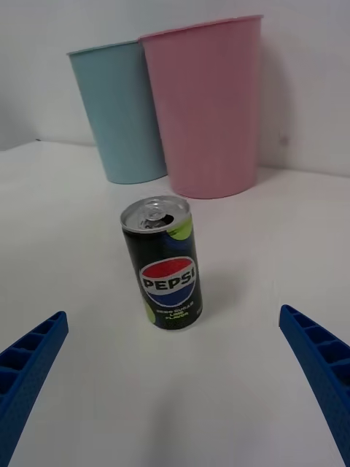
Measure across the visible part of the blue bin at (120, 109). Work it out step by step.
True size ~ 21.9 cm
Opposite edges: (104, 46), (132, 183)
Size in pixels = sqrt((132 - 104)**2 + (183 - 46)**2) = 140 px
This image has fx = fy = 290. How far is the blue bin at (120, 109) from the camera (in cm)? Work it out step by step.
Depth = focal length * true size / size in pixels = 290 * 21.9 / 140 = 45.4 cm
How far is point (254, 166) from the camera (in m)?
0.448
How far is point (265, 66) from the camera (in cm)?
43.9
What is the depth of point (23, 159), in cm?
82.6
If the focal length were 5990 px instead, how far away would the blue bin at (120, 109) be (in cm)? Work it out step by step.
Depth = focal length * true size / size in pixels = 5990 * 21.9 / 140 = 937.0 cm
